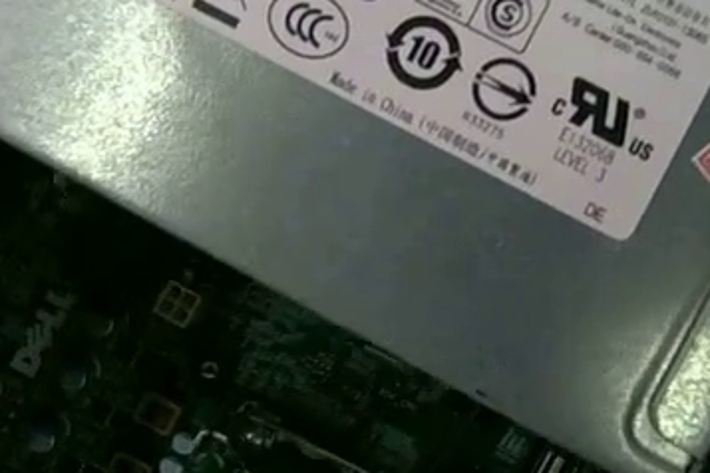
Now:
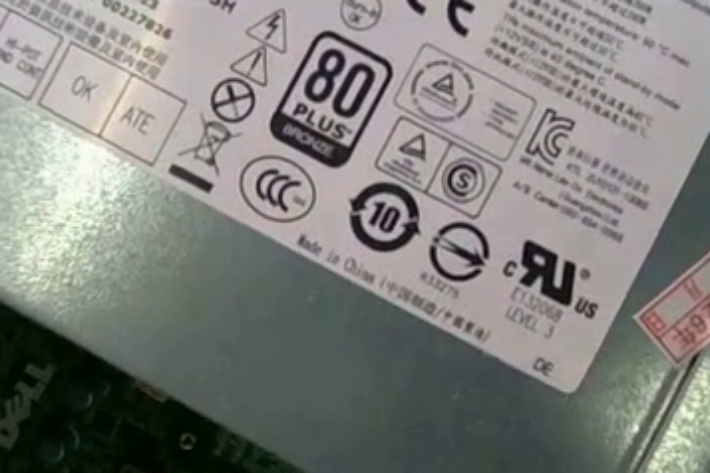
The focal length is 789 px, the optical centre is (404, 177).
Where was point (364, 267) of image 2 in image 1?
[402, 106]
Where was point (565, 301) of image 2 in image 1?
[618, 142]
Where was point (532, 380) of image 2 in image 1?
[582, 227]
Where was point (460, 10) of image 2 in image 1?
out of view
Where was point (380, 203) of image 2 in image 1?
[419, 38]
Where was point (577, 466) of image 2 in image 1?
[630, 318]
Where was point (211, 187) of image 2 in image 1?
[238, 23]
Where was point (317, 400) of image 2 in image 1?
[352, 248]
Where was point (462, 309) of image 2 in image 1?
[507, 150]
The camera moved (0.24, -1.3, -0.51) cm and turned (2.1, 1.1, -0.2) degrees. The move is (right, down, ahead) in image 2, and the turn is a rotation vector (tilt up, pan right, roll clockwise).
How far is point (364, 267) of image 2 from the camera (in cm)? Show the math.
Match in image 1: (402, 106)
Lens distortion: small
With the camera's turn undone = (402, 106) rotated by (-2.1, -1.1, 0.2) degrees = (387, 135)
Disparity in y = 135 − 267 = -132 px
Pixels from centre = 135 − 177 = -42 px
Depth = (focal length × move down − pixels from centre × move ahead) / disparity = (789 × (-1.3) − (-42) × (-0.51)) / (-132) = (-1025.7 − 21.42) / (-132) = -1047.12 / (-132) = 7.9 cm
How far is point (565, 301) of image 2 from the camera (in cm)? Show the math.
Match in image 1: (618, 142)
Lens distortion: small
With the camera's turn undone = (618, 142) rotated by (-2.1, -1.1, 0.2) degrees = (602, 172)
Disparity in y = 172 − 301 = -129 px
Pixels from centre = 172 − 177 = -5 px
Depth = (focal length × move down − pixels from centre × move ahead) / disparity = (789 × (-1.3) − (-5) × (-0.51)) / (-129) = (-1025.7 − 2.55) / (-129) = -1028.25 / (-129) = 8.0 cm
